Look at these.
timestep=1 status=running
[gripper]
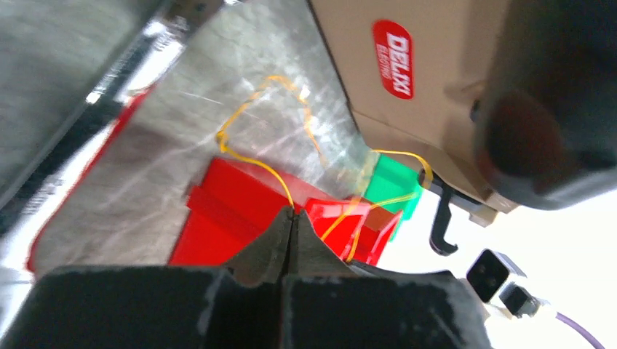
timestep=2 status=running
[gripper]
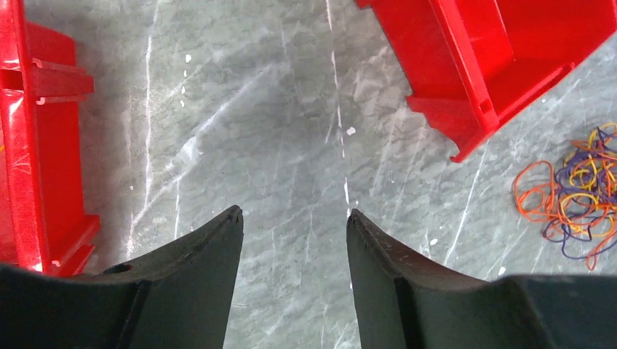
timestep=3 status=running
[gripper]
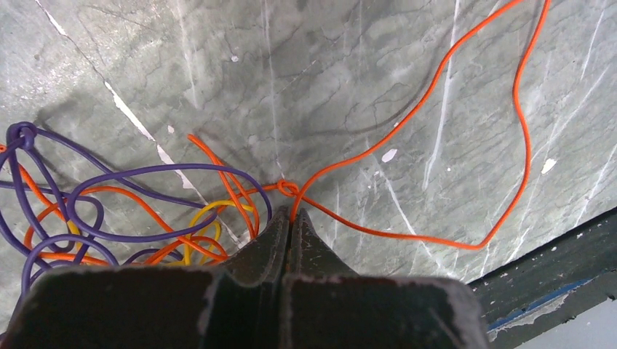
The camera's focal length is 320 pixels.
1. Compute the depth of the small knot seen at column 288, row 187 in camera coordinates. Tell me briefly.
About 5.7 inches from the camera.
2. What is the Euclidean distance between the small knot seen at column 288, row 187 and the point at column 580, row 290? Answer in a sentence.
That's roughly 10.9 inches.
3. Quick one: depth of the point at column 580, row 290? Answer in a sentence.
It's roughly 10.2 inches from the lens.
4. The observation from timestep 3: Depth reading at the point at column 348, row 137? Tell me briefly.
Close to 5.5 inches.
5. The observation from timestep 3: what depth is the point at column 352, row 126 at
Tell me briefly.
Estimated at 5.4 inches.
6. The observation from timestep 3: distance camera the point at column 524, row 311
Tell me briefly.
10.2 inches or so.
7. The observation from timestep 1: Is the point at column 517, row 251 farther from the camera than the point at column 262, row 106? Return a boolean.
True
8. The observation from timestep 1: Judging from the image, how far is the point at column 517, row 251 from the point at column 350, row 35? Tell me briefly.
Around 33.9 inches, point to point.
